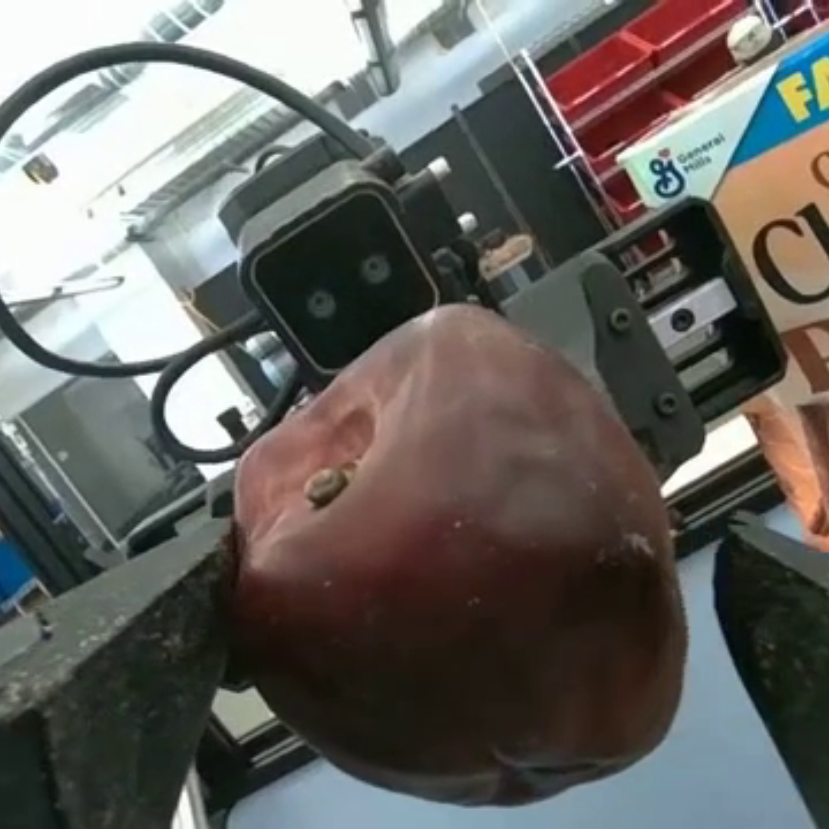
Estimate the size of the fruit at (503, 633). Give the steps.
True size ≈ 6.4 cm
Endpoints: (312, 400), (616, 771)
Size in pixels = √((616 − 312)² + (771 − 400)²) = 480 px
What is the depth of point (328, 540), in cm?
9.0
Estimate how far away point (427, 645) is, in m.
0.085
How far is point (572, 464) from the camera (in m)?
0.088
